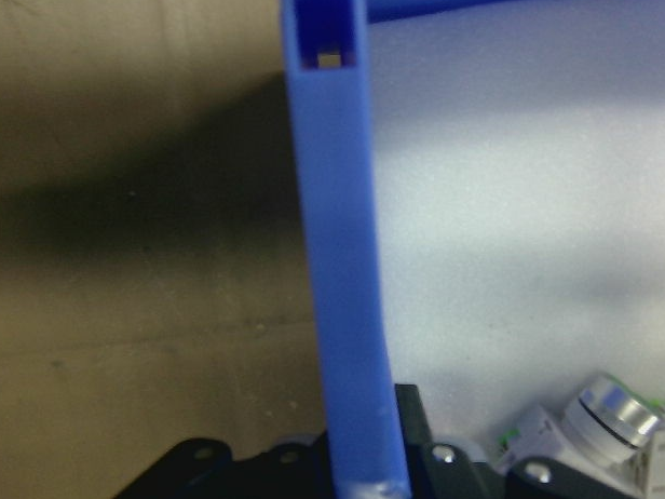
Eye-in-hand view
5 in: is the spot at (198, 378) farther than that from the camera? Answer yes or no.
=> yes
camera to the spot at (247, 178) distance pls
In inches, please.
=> 8.2
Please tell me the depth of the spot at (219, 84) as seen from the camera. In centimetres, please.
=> 19.8
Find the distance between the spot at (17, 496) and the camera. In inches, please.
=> 9.4
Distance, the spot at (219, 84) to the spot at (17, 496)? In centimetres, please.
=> 21.7
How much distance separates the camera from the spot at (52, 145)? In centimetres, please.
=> 19.8
